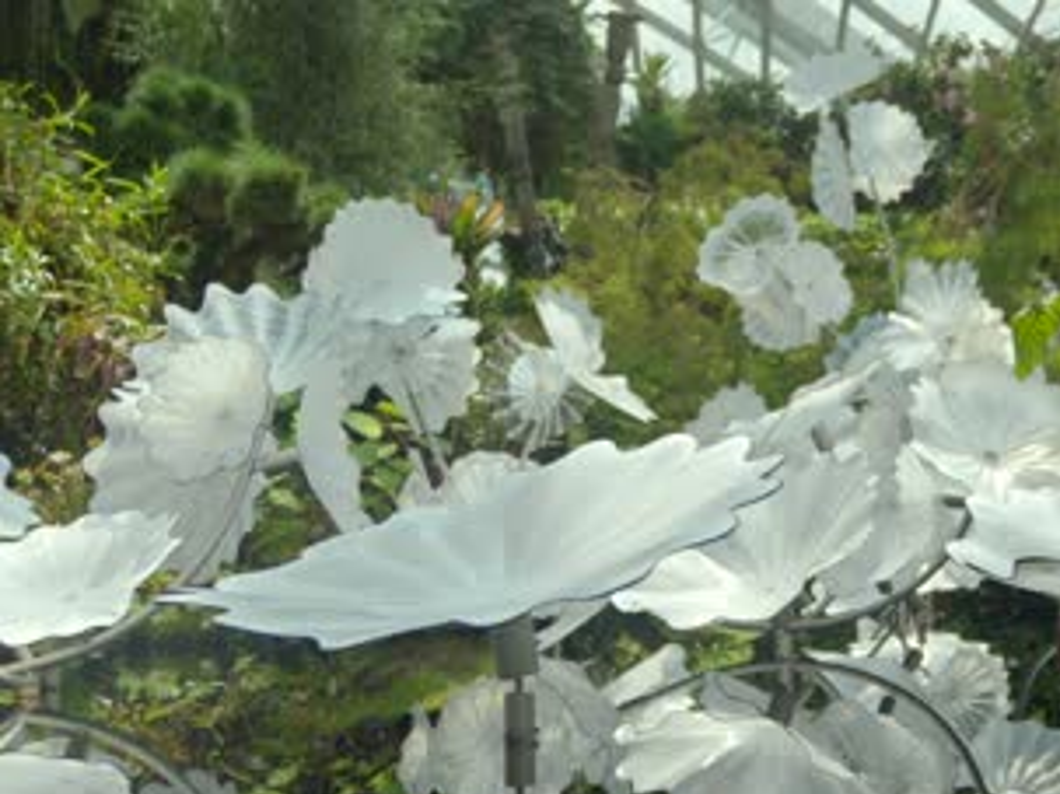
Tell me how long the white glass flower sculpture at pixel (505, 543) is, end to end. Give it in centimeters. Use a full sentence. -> The span of the white glass flower sculpture at pixel (505, 543) along its longest direction is 66.7 centimeters.
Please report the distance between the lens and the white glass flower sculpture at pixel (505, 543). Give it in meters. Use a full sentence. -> The white glass flower sculpture at pixel (505, 543) has a depth from the camera of 3.870 meters.
